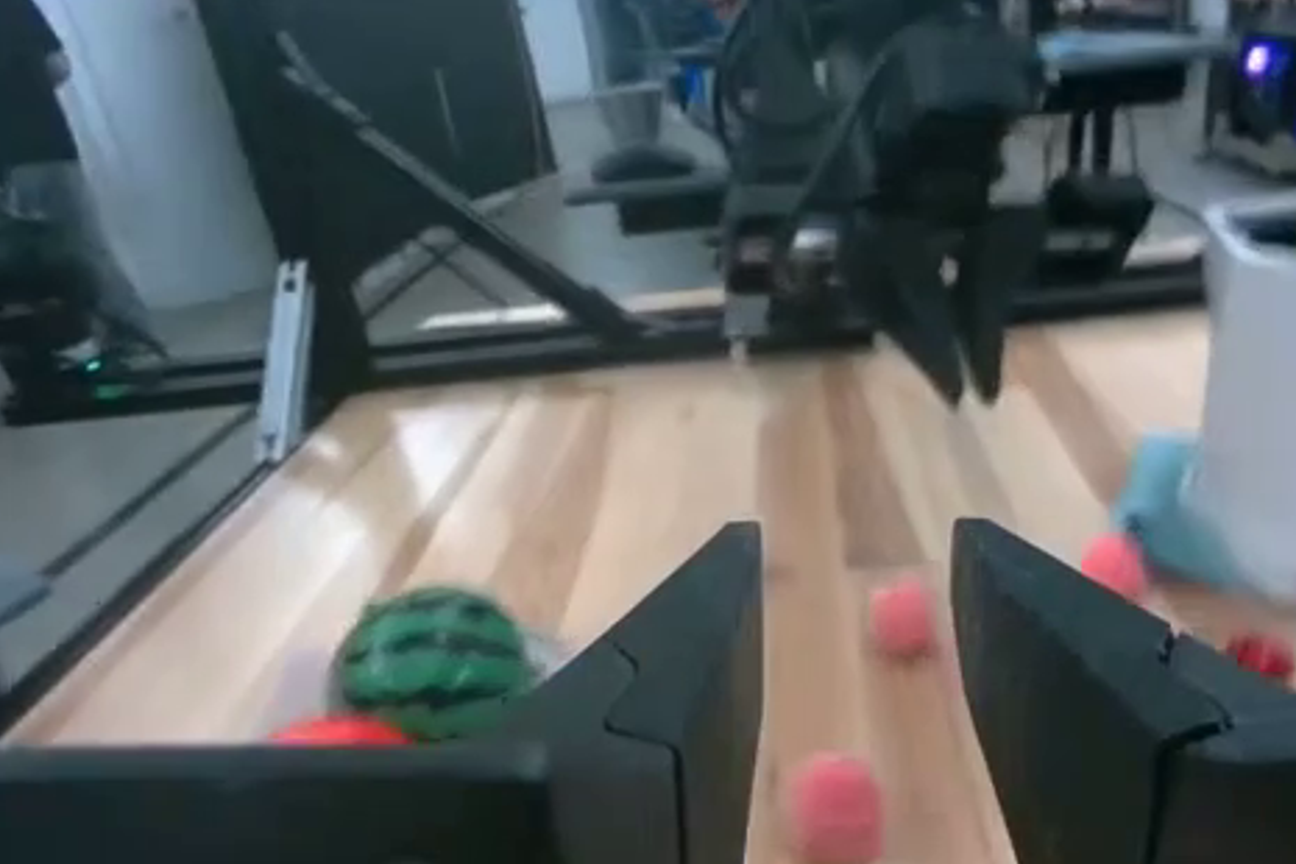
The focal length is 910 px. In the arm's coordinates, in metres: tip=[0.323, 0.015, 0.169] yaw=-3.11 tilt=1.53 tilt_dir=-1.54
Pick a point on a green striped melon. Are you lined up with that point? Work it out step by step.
Green striped melon: pixel (430, 659)
Going straight down, the gripper lands: below the image
Offset right in the image ≈ -0.123 m
Offset up in the image ≈ 0.133 m
Image right, in the arm's axes = (cos(yaw), sin(yaw)) = (cos(-3.11), sin(-3.11)) = (-1.000, -0.032)
Image up, in the arm's axes = (-sin(yaw), cos(yaw)) = (0.032, -1.000)
Move = offset right × image right + offset up × image up = -0.123 × (-1.000, -0.032) + 0.133 × (0.032, -1.000) = (0.127, -0.129) m
Goal = tip + move = (0.323, 0.015) + (0.127, -0.129) = (0.450, -0.114) m
Distance to move = √(0.127² + (-0.129)²) = 0.181 m
Lined up (within 0.02 m)? 0.181 ≥ 0.02, so no
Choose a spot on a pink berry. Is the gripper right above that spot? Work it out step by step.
Pink berry: pixel (901, 617)
Going straight down, the gripper lands: below the image
Offset right in the image ≈ 0.032 m
Offset up in the image ≈ 0.204 m
Image right, in the arm's axes = (cos(yaw), sin(yaw)) = (cos(-3.11), sin(-3.11)) = (-1.000, -0.032)
Image up, in the arm's axes = (-sin(yaw), cos(yaw)) = (0.032, -1.000)
Move = offset right × image right + offset up × image up = 0.032 × (-1.000, -0.032) + 0.204 × (0.032, -1.000) = (-0.025, -0.205) m
Goal = tip + move = (0.323, 0.015) + (-0.025, -0.205) = (0.298, -0.190) m
Distance to move = √((-0.025)² + (-0.205)²) = 0.207 m
Lined up (within 0.02 m)? 0.207 ≥ 0.02, so no
